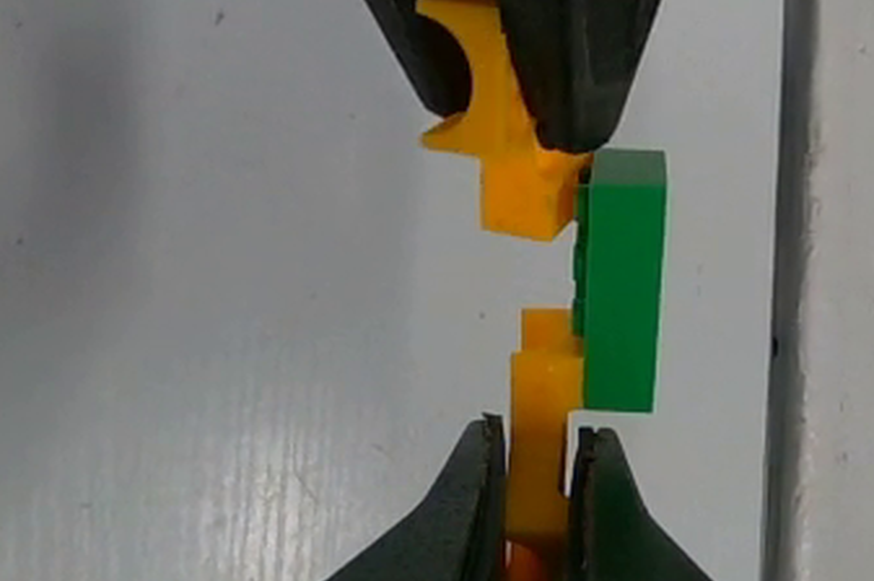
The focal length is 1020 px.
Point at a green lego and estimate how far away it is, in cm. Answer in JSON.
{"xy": [626, 188], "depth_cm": 12.1}
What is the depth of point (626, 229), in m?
0.12
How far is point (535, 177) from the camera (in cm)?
11.6
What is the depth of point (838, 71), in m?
0.37
